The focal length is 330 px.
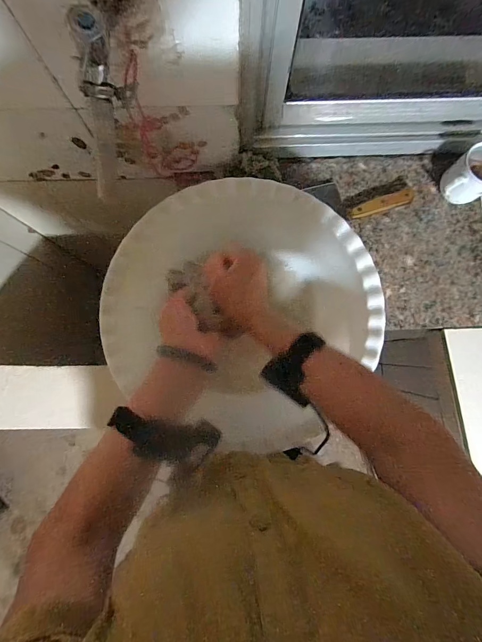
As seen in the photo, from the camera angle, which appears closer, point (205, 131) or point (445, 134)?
point (205, 131)

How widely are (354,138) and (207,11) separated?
14.33 inches

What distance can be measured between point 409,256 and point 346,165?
0.209 m

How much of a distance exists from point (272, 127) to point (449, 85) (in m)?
0.404

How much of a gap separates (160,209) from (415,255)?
447 millimetres

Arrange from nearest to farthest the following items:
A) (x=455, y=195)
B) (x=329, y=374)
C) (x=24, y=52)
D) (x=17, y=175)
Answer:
(x=329, y=374) → (x=24, y=52) → (x=455, y=195) → (x=17, y=175)

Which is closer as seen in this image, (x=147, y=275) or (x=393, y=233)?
(x=147, y=275)

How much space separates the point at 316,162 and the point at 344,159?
0.171 ft

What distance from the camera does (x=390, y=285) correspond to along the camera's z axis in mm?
585

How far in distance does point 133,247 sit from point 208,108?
0.227m

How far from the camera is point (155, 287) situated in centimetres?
48.1

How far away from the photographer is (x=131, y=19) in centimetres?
33.9

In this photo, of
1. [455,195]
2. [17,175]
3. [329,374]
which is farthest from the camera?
[17,175]

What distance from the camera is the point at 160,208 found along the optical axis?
0.461 m

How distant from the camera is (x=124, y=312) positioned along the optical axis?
460 millimetres

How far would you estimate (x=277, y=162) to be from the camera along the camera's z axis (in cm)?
59.4

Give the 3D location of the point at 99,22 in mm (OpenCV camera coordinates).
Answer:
(-144, -303, 332)

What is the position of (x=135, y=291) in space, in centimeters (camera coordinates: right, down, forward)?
(-15.1, -4.2, 46.8)

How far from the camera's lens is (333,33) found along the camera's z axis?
2.222ft

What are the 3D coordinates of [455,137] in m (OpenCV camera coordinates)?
(0.413, -0.354, 0.630)

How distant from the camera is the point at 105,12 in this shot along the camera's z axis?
0.330 m

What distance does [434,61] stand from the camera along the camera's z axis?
0.630 m

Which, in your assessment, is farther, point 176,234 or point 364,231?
point 364,231
